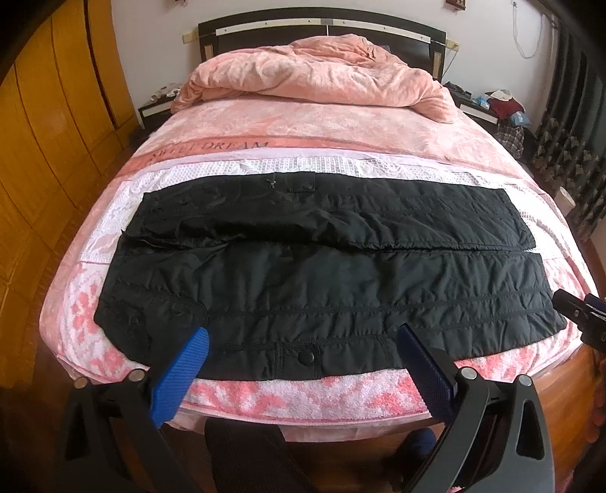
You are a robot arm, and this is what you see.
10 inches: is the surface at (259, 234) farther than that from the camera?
yes
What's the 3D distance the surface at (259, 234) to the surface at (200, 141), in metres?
0.511 metres
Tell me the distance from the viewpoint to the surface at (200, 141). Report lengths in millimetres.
637 millimetres
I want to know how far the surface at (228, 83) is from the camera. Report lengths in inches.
32.7 inches
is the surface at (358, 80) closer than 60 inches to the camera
yes
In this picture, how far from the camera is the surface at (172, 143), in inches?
26.1 inches
